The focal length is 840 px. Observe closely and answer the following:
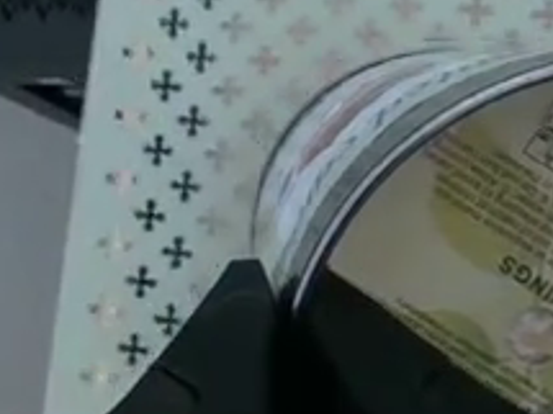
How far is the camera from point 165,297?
0.19 metres

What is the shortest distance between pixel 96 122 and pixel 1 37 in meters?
0.44

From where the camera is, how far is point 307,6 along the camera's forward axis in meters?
0.19

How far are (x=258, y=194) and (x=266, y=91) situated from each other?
0.02m

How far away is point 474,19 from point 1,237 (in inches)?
40.80

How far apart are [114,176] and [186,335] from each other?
116 millimetres

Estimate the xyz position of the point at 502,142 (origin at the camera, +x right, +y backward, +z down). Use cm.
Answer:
(3.5, -13.3, -1.0)

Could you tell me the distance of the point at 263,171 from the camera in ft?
0.61

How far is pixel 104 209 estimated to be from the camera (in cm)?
19.2

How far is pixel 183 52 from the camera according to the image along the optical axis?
0.633 ft

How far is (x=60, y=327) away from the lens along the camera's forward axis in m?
0.19

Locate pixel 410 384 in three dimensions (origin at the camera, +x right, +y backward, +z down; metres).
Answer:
(0.011, -0.073, 0.015)

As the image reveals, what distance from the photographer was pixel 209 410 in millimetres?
67

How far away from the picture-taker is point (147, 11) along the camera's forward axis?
194mm

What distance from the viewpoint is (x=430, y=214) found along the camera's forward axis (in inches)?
5.23

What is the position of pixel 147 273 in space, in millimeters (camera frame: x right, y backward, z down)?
(-30, -191, 15)

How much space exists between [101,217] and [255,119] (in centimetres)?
4.2
